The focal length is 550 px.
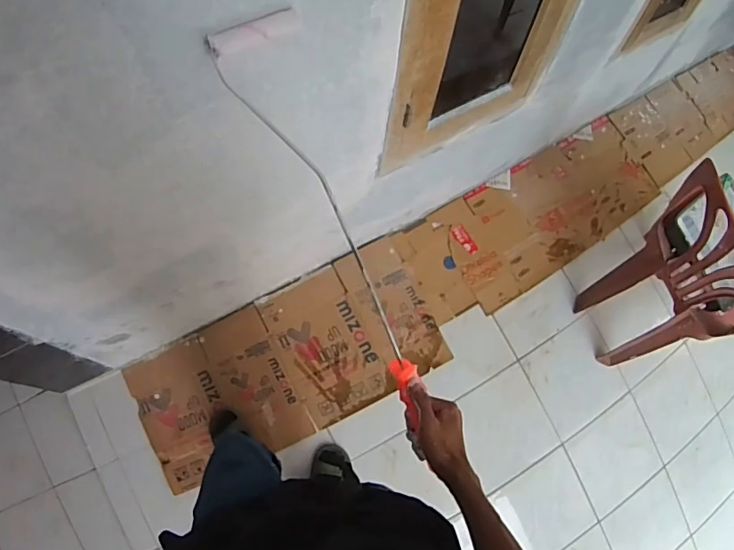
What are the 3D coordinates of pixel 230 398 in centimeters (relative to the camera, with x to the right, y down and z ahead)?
(-39.4, 36.8, 155.6)

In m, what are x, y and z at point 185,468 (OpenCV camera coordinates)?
(-0.508, 0.572, 1.461)

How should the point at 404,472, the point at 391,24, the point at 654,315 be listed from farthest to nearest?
the point at 654,315 → the point at 404,472 → the point at 391,24

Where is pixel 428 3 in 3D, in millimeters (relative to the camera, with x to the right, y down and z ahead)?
(109, -401, 749)

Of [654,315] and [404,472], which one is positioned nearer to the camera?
[404,472]

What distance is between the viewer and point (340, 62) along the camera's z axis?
763 mm

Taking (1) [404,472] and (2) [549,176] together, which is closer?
(1) [404,472]

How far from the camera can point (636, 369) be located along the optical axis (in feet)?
5.557

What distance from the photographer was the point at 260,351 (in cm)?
158.7

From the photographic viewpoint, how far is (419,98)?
101.0cm

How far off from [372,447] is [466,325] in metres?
0.456

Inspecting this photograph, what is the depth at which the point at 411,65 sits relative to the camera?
2.911ft

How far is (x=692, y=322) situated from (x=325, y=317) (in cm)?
108.3

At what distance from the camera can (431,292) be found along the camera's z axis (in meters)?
1.682

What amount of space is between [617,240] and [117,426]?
174.4 cm

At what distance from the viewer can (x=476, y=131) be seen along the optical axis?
133.4cm

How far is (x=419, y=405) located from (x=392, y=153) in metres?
0.673

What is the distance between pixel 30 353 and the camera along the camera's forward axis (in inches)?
44.89

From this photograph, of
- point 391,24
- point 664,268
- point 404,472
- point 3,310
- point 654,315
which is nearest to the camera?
point 391,24

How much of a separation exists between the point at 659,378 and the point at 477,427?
2.376ft

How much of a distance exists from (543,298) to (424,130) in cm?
79.3

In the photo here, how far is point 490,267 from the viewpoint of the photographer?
1.727 m
